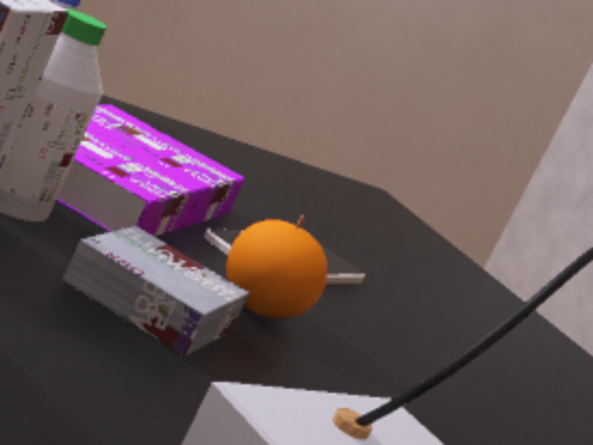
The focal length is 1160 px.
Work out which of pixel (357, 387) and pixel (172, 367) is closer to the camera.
pixel (172, 367)
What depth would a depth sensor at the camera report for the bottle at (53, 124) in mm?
729
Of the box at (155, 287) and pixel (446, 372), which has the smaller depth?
pixel (446, 372)
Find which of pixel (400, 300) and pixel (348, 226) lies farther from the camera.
pixel (348, 226)
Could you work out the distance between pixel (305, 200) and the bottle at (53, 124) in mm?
476
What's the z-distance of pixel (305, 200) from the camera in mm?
1174
